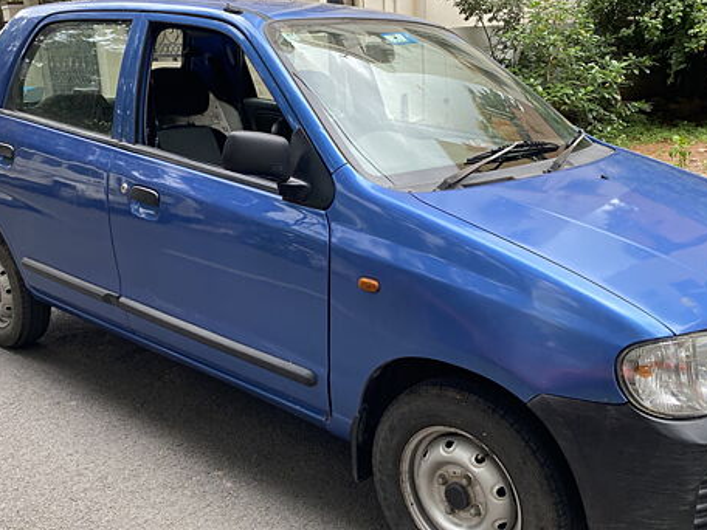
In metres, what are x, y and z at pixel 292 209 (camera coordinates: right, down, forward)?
(-0.21, -0.19, 2.93)

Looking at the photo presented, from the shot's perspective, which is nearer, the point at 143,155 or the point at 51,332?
the point at 143,155

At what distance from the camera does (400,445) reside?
8.92 feet

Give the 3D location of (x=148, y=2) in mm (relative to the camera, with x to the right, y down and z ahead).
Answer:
(-907, -1160, 3692)

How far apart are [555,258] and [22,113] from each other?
3.01 metres

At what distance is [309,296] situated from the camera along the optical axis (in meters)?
2.89

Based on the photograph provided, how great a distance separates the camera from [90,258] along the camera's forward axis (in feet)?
12.5

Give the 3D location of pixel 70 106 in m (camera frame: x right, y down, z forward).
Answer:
(-1.36, -0.76, 4.02)

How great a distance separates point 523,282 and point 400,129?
99 centimetres

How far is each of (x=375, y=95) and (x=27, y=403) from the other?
2317mm

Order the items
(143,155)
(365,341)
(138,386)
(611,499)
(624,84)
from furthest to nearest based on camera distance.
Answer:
(624,84) → (138,386) → (143,155) → (365,341) → (611,499)

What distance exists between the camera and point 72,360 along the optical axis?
460cm

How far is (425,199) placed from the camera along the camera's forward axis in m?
2.70

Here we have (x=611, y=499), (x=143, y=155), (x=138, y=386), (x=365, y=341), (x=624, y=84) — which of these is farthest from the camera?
(x=624, y=84)

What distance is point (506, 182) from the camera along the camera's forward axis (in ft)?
9.55

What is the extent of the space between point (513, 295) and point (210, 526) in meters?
1.51

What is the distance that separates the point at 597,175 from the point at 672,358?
1.09 m

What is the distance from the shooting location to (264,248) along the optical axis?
9.83 ft

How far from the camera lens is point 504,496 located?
2.54m

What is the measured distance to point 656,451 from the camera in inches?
86.3

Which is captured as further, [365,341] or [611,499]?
[365,341]

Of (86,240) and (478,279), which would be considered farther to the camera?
(86,240)

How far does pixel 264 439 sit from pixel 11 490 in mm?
1048
